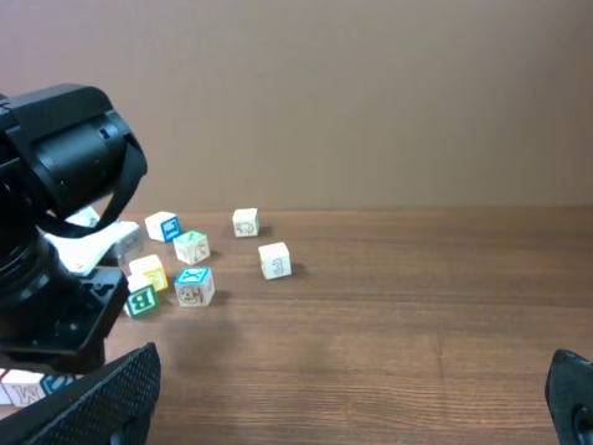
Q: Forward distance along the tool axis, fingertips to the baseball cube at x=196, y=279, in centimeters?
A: Roughly 27.7 cm
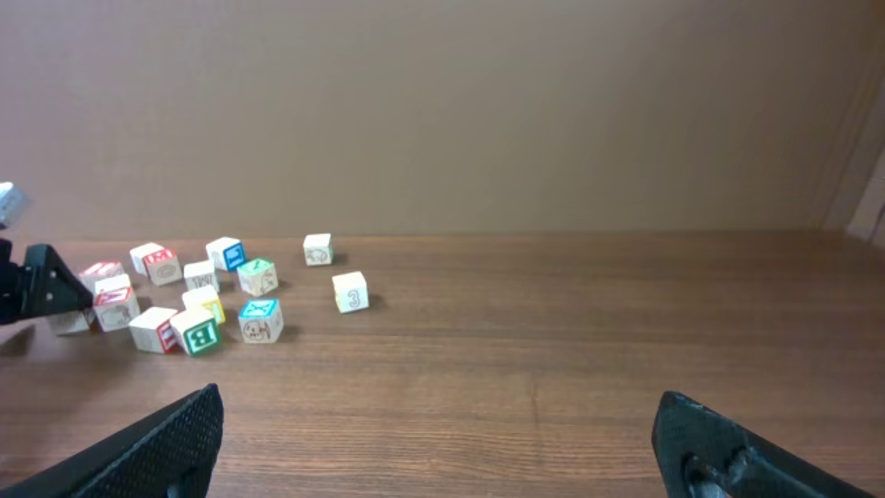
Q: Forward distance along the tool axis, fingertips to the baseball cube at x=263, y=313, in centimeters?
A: Roughly 27.6 cm
